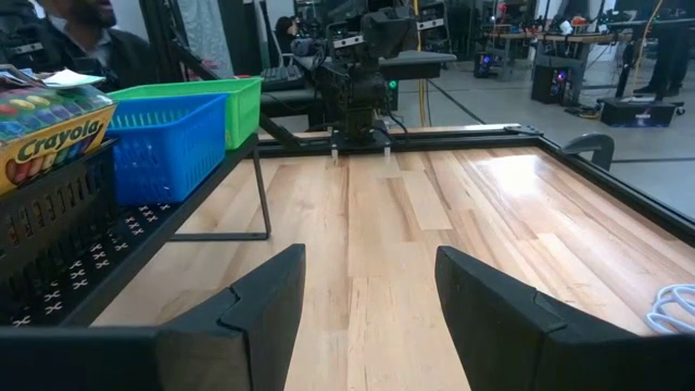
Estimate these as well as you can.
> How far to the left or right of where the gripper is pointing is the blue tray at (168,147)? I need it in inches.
left 4.7 inches
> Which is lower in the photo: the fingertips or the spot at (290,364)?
the spot at (290,364)
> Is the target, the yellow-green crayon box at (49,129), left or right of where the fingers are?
left
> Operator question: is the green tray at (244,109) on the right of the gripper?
no
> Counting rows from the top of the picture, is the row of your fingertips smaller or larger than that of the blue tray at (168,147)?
larger
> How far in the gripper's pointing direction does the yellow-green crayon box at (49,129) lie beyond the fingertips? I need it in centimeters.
4.5 centimeters
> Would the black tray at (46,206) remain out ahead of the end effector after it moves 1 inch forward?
yes
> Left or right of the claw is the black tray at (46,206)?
left
